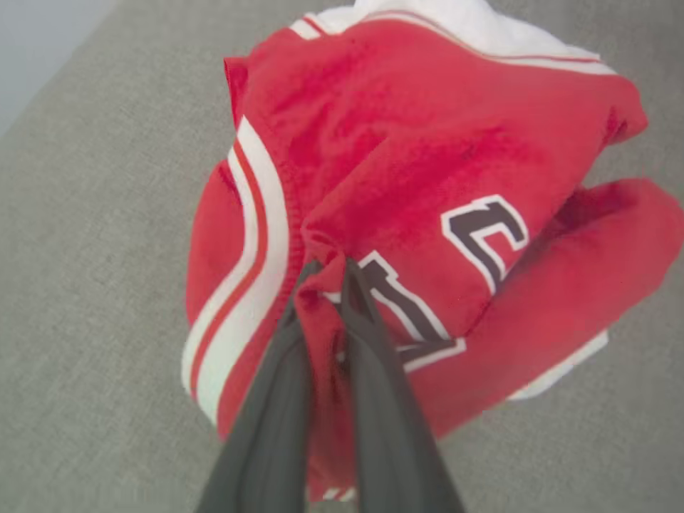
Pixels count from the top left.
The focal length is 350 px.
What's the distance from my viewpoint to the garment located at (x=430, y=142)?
about 11.3 cm
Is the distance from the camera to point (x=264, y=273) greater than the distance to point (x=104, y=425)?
no
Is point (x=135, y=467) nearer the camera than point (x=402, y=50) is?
no
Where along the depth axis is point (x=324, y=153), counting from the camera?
about 13.0 cm
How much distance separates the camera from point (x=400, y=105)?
about 12.7 cm
